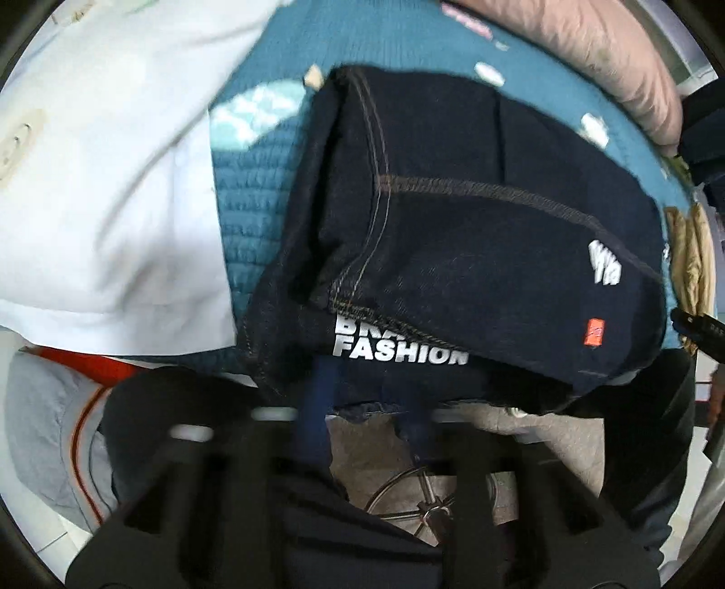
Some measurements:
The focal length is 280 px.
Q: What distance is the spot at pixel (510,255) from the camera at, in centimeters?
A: Roughly 13.7 cm from the viewpoint.
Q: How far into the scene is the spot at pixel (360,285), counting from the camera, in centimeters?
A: 12.6 cm from the camera.
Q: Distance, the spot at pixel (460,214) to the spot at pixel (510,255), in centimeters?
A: approx 3.7 cm
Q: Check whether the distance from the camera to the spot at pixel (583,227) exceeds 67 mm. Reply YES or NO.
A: YES
